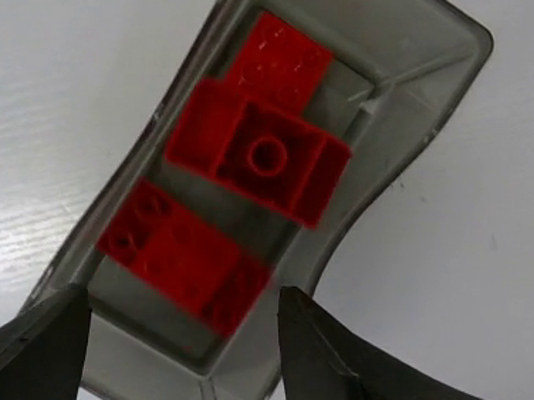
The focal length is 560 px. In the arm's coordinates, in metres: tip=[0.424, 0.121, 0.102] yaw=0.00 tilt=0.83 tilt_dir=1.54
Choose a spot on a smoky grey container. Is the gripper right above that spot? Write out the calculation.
Smoky grey container: at (418, 64)
Where the gripper would land: (184, 272)
Error right in the picture ≈ 0.087 m
Error up in the picture ≈ 0.078 m
Picture right, in the arm's axes = (cos(yaw), sin(yaw)) = (cos(0.00), sin(0.00)) = (1.000, 0.000)
Picture up, in the arm's axes = (-sin(yaw), cos(yaw)) = (0.000, 1.000)
Move = error right · picture right + error up · picture up = 0.087 · (1.000, 0.000) + 0.078 · (0.000, 1.000) = (0.087, 0.078) m
Target = tip + move = (0.424, 0.121) + (0.087, 0.078) = (0.511, 0.199) m
Length of the move = √(0.087² + 0.078²) = 0.117 m
Lined up (within 0.02 m)? 0.117 ≥ 0.02, so no
